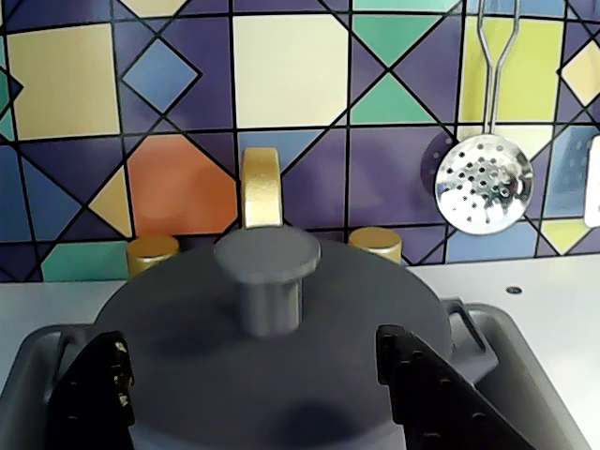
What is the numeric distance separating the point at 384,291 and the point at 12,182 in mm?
212

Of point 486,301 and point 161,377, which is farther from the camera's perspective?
point 486,301

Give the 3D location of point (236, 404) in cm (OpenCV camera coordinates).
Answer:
(-1.7, 3.8, 12.5)

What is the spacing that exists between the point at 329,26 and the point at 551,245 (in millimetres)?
183

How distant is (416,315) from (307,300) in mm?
29

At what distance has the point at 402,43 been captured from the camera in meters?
0.29

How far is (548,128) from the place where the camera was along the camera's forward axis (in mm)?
322

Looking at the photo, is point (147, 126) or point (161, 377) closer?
point (161, 377)

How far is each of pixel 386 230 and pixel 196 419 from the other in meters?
0.20

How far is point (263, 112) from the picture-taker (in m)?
0.29

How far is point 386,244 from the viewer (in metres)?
0.29

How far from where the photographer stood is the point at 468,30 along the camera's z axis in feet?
0.95

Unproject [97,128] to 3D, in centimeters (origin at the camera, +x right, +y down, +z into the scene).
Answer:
(-10.6, -4.4, 28.6)

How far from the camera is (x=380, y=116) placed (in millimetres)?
301

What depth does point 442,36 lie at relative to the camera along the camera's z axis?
0.945 ft

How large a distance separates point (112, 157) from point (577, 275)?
25.7 centimetres

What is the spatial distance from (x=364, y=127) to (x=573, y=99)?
11.5 centimetres

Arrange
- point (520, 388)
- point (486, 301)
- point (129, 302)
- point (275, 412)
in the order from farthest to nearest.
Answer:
point (486, 301), point (520, 388), point (129, 302), point (275, 412)

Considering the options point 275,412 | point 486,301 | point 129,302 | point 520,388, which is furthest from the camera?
point 486,301

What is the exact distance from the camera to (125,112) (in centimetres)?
28.4

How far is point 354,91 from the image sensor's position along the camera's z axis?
294mm

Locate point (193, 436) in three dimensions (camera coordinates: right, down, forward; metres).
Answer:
(-0.025, 0.041, 0.116)
